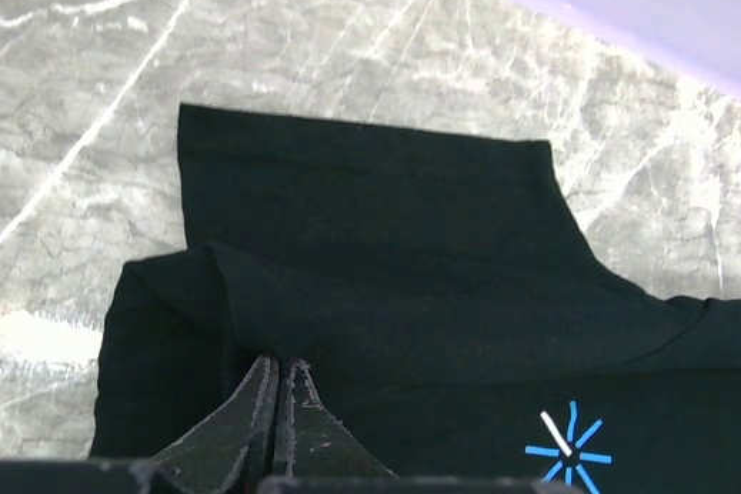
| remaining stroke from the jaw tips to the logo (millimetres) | 39 |
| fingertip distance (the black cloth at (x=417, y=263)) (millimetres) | 134 |
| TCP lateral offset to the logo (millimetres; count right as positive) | +141 |
